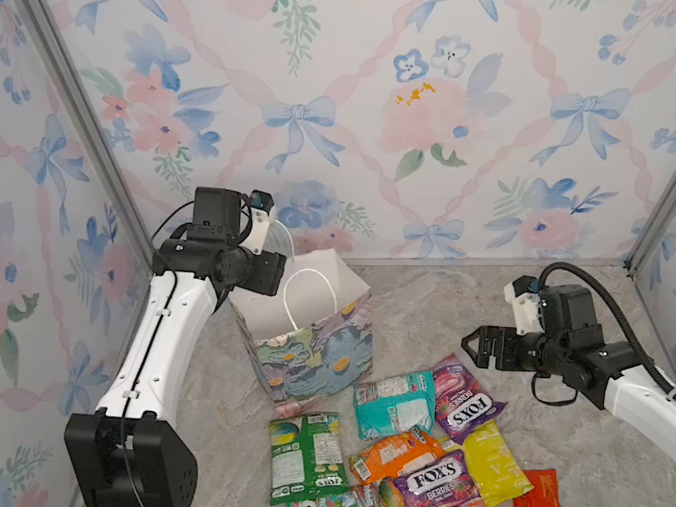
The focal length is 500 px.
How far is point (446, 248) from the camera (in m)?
1.244
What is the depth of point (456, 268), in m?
1.225
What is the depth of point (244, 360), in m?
1.053
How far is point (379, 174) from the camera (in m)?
1.087
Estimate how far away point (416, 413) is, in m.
0.923
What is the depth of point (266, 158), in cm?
105.0
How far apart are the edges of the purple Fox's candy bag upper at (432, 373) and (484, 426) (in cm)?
13.8
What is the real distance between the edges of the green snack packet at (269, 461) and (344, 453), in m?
0.133
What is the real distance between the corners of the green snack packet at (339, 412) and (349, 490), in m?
0.149
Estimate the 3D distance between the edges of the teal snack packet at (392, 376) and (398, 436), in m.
0.117
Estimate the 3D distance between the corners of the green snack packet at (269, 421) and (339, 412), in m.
0.131
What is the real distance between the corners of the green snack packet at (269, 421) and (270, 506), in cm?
15.5
